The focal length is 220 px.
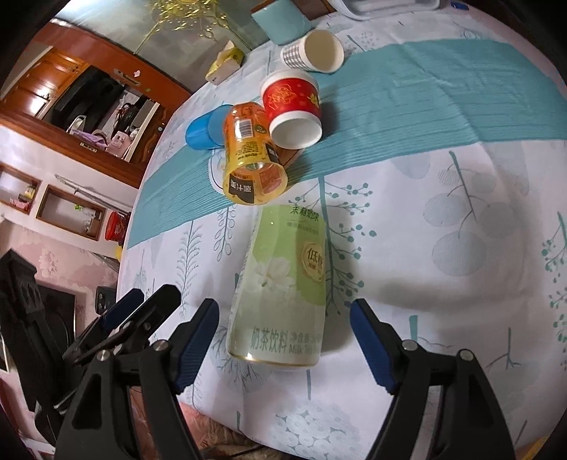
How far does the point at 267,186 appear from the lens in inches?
9.19

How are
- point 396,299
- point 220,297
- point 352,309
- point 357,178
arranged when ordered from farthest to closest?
1. point 220,297
2. point 357,178
3. point 396,299
4. point 352,309

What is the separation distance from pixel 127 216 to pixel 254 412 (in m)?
1.56

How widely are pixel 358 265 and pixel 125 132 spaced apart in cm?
187.0

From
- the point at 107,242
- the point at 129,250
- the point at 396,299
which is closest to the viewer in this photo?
the point at 396,299

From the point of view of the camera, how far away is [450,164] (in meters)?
0.13

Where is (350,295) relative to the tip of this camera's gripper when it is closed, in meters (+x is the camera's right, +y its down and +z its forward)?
(0.049, 0.002, 0.026)

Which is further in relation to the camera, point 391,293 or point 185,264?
point 185,264

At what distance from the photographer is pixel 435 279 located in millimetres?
123

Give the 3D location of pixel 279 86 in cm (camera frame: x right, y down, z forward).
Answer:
(-0.5, -16.3, 18.3)

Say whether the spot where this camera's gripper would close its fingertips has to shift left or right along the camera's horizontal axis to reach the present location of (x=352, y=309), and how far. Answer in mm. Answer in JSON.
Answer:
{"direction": "right", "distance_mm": 37}

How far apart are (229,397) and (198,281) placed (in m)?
0.15

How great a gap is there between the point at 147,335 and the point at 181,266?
0.654 feet

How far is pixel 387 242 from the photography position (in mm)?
150

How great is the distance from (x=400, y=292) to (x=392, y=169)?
0.336 ft

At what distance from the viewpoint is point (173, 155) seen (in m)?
0.47

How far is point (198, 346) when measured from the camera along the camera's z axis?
0.278ft

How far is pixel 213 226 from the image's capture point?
0.27m

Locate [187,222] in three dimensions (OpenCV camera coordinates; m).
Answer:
(-0.152, -0.033, 0.317)

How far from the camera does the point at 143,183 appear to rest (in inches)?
22.96

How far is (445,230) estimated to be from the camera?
12.6 cm

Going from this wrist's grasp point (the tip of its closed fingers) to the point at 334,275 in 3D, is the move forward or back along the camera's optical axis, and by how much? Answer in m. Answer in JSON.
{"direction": "forward", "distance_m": 0.038}

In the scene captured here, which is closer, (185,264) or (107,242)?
(185,264)

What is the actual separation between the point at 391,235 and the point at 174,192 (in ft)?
1.30

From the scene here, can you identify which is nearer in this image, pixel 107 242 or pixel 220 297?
pixel 220 297

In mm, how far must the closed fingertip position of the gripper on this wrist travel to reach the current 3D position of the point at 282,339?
23

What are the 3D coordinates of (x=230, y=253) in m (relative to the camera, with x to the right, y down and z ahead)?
(-0.061, 0.011, 0.239)
